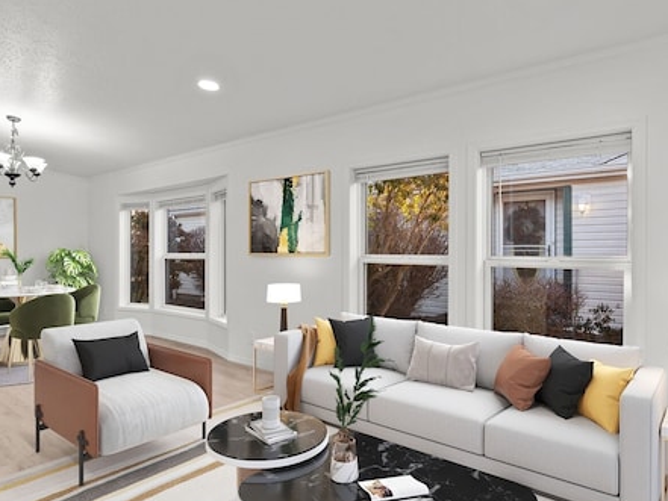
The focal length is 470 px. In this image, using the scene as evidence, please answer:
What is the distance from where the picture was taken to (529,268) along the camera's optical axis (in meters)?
3.52

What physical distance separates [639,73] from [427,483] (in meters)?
2.68

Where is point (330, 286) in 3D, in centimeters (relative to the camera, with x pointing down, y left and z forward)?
(35, 4, 450)

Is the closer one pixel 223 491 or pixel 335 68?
pixel 223 491

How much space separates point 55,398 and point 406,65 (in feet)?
10.3

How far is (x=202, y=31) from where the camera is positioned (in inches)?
118

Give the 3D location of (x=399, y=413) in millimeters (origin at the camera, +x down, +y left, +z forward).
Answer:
(1020, -399, 2961)

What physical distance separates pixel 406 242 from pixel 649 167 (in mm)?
1809

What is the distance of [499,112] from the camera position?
3501 mm

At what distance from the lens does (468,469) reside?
7.11ft

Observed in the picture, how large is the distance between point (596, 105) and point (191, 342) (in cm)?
534

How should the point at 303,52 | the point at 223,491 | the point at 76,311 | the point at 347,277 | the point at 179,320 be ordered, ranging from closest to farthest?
the point at 223,491 → the point at 303,52 → the point at 347,277 → the point at 76,311 → the point at 179,320

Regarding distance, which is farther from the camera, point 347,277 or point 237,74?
point 347,277

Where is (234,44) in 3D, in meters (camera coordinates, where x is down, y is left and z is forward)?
(-1.38, 0.68, 3.17)

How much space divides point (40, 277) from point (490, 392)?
6.94m

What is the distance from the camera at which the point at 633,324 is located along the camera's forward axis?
3.02m

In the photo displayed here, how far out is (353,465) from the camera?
201 centimetres

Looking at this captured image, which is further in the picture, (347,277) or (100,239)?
(100,239)

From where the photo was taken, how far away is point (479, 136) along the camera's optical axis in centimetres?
359

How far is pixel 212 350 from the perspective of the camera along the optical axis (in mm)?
5958

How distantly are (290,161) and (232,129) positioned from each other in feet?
2.39

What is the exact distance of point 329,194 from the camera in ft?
14.7

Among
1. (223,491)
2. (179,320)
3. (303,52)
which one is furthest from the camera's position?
(179,320)
